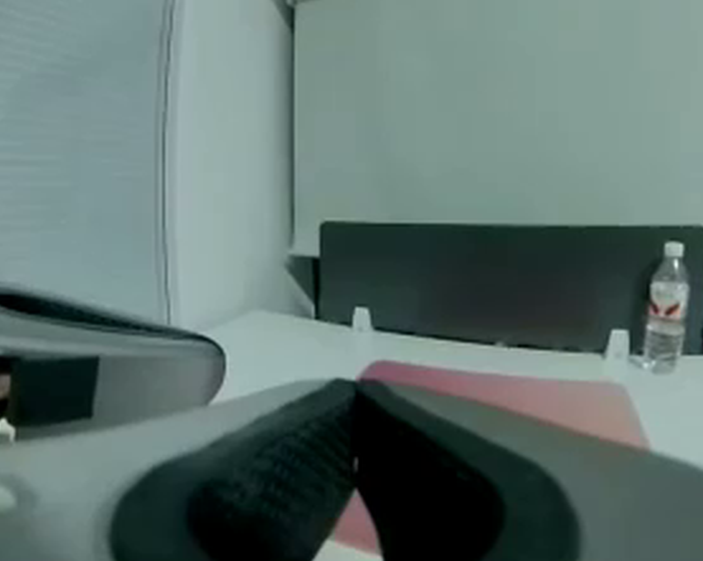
Is it the surface at (x=125, y=143) or the red strip located at (x=521, y=399) that's closer to the camera? Answer in JSON.
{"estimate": "red strip located at (x=521, y=399)"}
how far is it the surface at (x=379, y=191) to the red strip located at (x=521, y=399)
Give it in millimeters. Answer in JSON.
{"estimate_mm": 628}
Please report the distance between the lens and the surface at (x=318, y=31). Give it in millimeters. Answer in JSON.
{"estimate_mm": 968}
which one is more distant the surface at (x=615, y=247) or the surface at (x=239, y=308)
Answer in JSON.
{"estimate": "surface at (x=239, y=308)"}
Tell me the distance from the camera to the surface at (x=315, y=326). Give it in millimeters. Answer in JSON.
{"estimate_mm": 950}
the depth at the surface at (x=379, y=191) in millimeters? Answer in JSON.
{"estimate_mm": 999}
Tell me the distance from the camera to the surface at (x=425, y=3). Give it in millimeters. Answer in JSON.
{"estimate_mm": 820}
